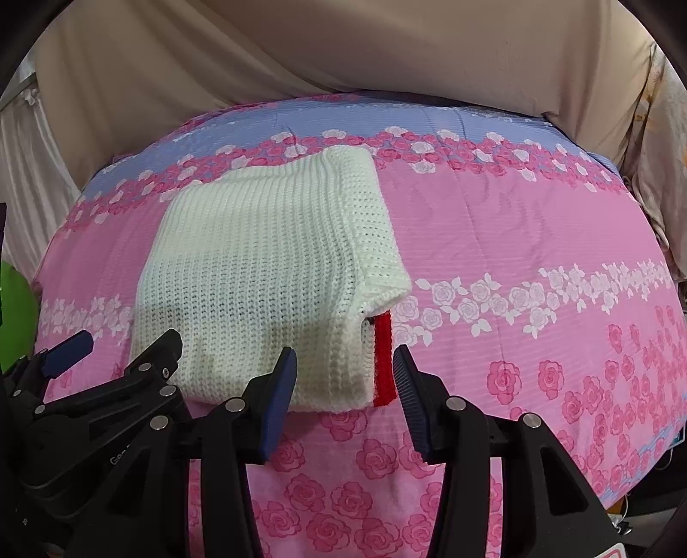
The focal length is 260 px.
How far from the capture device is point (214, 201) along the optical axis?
0.726ft

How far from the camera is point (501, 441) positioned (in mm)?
63

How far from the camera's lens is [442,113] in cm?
41.0

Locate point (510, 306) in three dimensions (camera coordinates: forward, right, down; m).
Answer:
(0.225, 0.162, 0.017)

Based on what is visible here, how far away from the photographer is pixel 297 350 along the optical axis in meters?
0.161

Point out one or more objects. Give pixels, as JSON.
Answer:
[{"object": "single red strip", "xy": [384, 356]}]

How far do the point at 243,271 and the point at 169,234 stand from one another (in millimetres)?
100

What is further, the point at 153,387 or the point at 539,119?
the point at 539,119

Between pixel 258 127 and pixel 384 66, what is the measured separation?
0.284 metres

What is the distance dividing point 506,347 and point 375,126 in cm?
39.3

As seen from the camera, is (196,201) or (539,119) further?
(539,119)

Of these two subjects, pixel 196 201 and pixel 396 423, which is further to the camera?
pixel 196 201

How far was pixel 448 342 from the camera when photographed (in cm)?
21.4

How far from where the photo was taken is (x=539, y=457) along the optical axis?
49 mm

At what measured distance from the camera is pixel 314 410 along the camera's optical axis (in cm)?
15.4

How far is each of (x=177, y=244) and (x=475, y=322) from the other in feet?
0.896

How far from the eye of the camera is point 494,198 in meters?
0.299

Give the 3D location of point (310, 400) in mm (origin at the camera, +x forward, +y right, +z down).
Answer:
(151, -21, 67)
